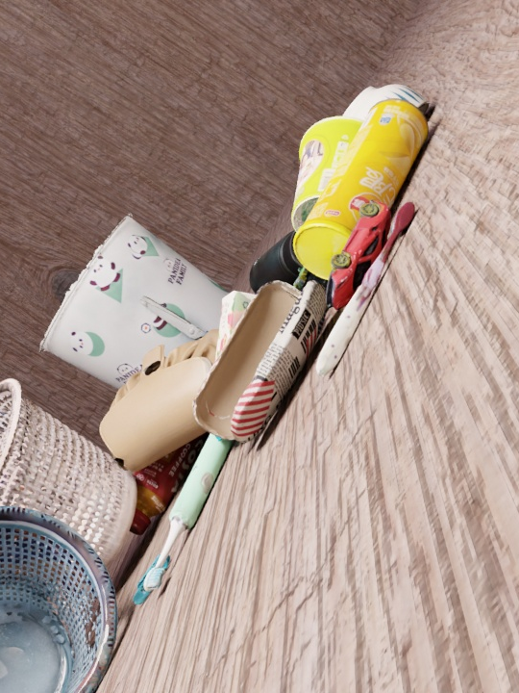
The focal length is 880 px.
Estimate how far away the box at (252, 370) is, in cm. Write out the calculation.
Edges: (313, 279), (212, 434)
Actual size across the line of sight ≈ 16.5 cm
Size in pixels = √((313 − 212)² + (434 − 279)²) = 185 px
Depth = focal length × actual size ÷ size in pixels = 880 × 16.5 ÷ 185 = 78.5 cm
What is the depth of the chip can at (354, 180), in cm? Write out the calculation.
Edges: (412, 105), (309, 273)
Actual size across the line of sight ≈ 19.8 cm
Size in pixels = √((412 − 309)² + (273 − 105)²) = 197 px
Depth = focal length × actual size ÷ size in pixels = 880 × 19.8 ÷ 197 = 88.4 cm
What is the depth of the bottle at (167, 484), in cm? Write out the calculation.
Edges: (199, 437), (139, 534)
Actual size across the line of sight ≈ 14.6 cm
Size in pixels = √((199 − 139)² + (534 − 437)²) = 114 px
Depth = focal length × actual size ÷ size in pixels = 880 × 14.6 ÷ 114 = 112.7 cm
